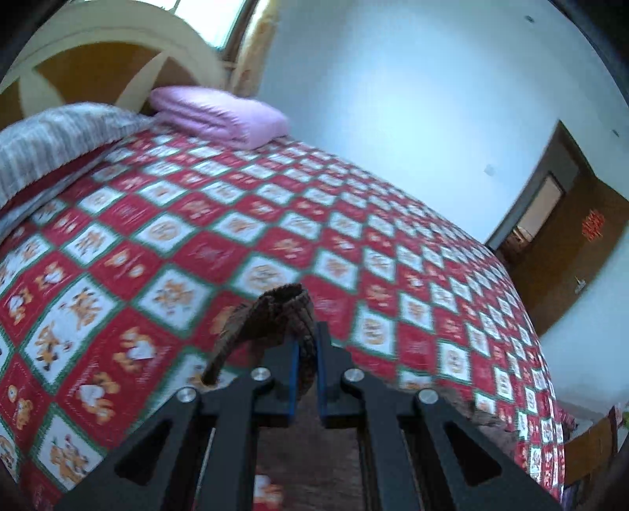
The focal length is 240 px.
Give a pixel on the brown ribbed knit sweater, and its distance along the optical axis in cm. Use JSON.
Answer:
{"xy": [275, 318], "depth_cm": 12.2}

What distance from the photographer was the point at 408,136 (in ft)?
5.319

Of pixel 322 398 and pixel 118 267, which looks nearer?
pixel 322 398

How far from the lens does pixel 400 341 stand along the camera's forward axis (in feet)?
1.247

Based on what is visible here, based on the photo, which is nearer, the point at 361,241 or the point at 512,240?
the point at 361,241

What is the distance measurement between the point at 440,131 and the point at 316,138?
1048 mm

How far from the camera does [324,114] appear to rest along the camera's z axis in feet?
5.431

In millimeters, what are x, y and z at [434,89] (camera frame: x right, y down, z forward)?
(1018, -1428, 1323)

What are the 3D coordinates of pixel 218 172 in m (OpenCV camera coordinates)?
(-0.229, -0.246, 0.561)

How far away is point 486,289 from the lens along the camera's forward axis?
0.692 meters

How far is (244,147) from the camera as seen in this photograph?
2.385 ft

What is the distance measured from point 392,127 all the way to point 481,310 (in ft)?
5.408

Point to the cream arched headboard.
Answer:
(114, 47)

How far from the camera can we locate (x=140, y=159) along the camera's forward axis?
0.479 m

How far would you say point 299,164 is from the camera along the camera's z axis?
0.821 metres

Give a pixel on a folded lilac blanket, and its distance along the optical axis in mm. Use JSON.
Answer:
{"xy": [220, 116], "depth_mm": 661}

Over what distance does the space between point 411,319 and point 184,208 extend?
48.5 cm

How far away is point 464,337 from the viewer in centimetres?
43.3

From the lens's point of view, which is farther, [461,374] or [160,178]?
[160,178]

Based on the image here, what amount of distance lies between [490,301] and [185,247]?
34.62 inches
